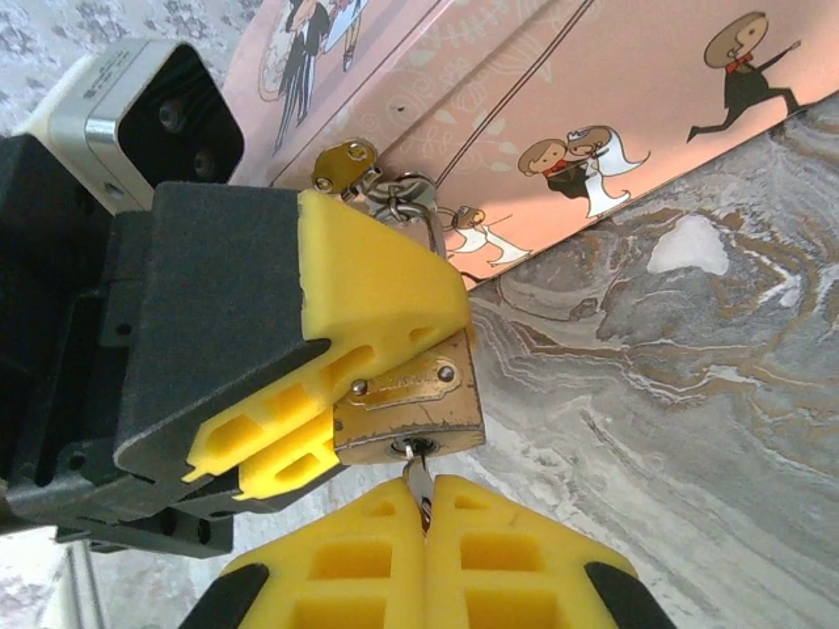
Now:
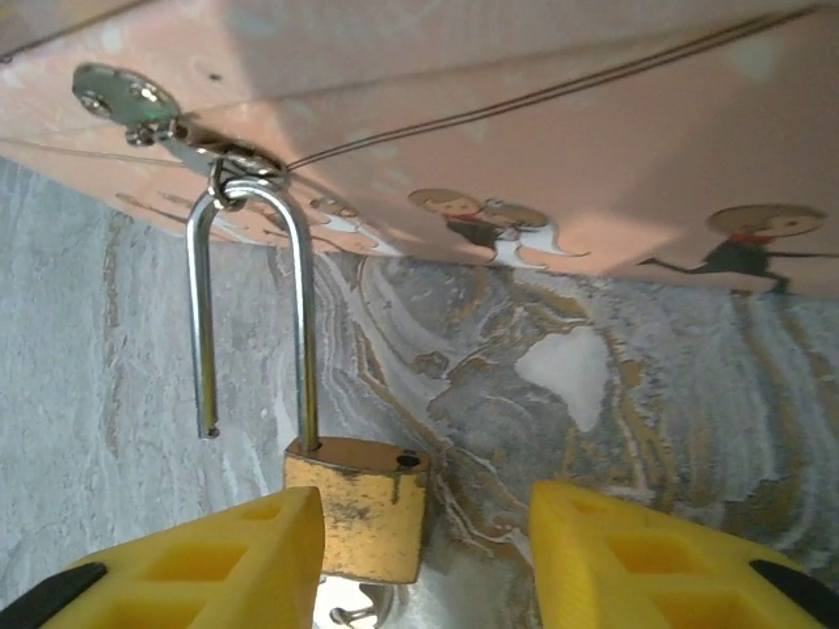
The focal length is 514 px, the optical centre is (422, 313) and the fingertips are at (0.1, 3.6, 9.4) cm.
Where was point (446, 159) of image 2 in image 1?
[534, 109]
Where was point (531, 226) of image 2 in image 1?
[602, 145]
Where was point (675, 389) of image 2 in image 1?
[772, 209]
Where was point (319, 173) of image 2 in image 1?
[457, 177]
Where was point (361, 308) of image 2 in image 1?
[512, 311]
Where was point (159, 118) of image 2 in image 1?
[359, 174]
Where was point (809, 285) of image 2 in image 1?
[807, 86]
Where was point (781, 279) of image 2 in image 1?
[784, 91]
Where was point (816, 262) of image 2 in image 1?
[790, 59]
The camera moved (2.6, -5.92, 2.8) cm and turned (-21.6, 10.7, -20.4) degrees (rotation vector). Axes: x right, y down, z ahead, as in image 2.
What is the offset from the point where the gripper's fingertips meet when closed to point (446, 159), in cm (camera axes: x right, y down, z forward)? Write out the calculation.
Same point in image 1: (534, 109)
Lens distortion: small
Corrected for the turn = (534, 109) rotated by (21.6, -10.7, 20.4) degrees = (567, -98)
Disparity in y = -98 - 159 = -257 px
Pixels from centre = -98 - 313 = -411 px
Depth = (focal length * move down - pixels from centre * move ahead) / disparity = (514 * (-5.92) - (-411) * 2.8) / (-257) = (-3042.88 - (-1150.8)) / (-257) = -1892.08 / (-257) = 7.4 cm
Right of the camera = (x - centre x) * depth / focal length = (446 - 422) * 7.4 / 514 = 0.3 cm
Down from the camera = (y - centre y) * depth / focal length = (159 - 313) * 7.4 / 514 = -2.2 cm
Offset = (right, down, depth) - fingertips = (0.3, -2.2, 7.4) - (0.1, 3.6, 9.4) = (0.2, -5.8, -2.0) cm
Between the fingers? no
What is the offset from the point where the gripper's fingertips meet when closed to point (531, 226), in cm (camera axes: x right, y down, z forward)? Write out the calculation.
Same point in image 1: (602, 145)
Lens distortion: small
Corrected for the turn = (602, 145) rotated by (21.6, -10.7, 20.4) degrees = (613, -14)
Disparity in y = -14 - 226 = -240 px
Pixels from centre = -14 - 313 = -327 px
Depth = (focal length * move down - pixels from centre * move ahead) / disparity = (514 * (-5.92) - (-327) * 2.8) / (-240) = (-3042.88 - (-915.6)) / (-240) = -2127.28 / (-240) = 8.9 cm
Right of the camera = (x - centre x) * depth / focal length = (531 - 422) * 8.9 / 514 = 1.9 cm
Down from the camera = (y - centre y) * depth / focal length = (226 - 313) * 8.9 / 514 = -1.5 cm
Offset = (right, down, depth) - fingertips = (1.9, -1.5, 8.9) - (0.1, 3.6, 9.4) = (1.8, -5.1, -0.5) cm
Between the fingers? no
